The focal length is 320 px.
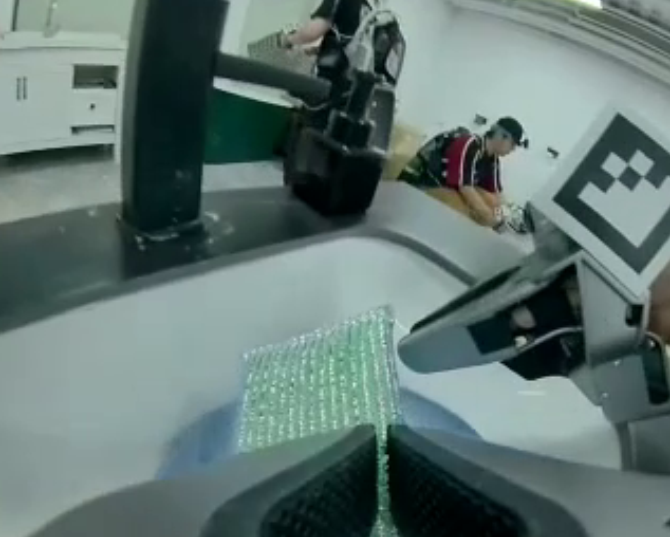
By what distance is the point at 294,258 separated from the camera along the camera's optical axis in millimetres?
273

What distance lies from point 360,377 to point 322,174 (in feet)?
0.726

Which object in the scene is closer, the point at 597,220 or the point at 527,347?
the point at 597,220

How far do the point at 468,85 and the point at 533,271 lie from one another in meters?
4.724

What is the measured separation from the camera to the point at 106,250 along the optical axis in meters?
0.185

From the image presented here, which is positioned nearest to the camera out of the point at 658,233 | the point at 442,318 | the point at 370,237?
the point at 658,233

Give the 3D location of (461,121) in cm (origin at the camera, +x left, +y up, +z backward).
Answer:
(-171.2, 206.0, -397.3)

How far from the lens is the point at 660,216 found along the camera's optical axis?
0.092 meters

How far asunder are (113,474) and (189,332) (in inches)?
4.58

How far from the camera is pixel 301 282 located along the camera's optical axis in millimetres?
286

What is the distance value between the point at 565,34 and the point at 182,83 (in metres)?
4.654

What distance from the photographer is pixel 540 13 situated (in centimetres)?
280.4

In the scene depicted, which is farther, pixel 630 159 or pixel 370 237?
pixel 370 237

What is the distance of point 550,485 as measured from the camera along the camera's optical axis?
5.7 cm

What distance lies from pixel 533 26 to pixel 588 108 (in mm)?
1285

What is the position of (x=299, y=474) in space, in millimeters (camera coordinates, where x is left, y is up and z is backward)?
(11, -54, -76)

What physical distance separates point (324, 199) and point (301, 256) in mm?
67

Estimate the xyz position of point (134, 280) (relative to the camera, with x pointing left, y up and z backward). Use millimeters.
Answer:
(119, -6, -177)

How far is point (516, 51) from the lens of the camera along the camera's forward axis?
3266 millimetres

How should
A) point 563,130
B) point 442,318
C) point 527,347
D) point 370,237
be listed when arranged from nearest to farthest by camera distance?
point 527,347, point 442,318, point 370,237, point 563,130

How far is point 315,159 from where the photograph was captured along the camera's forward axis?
0.305 meters

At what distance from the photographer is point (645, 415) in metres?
0.115

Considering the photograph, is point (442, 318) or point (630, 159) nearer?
point (630, 159)
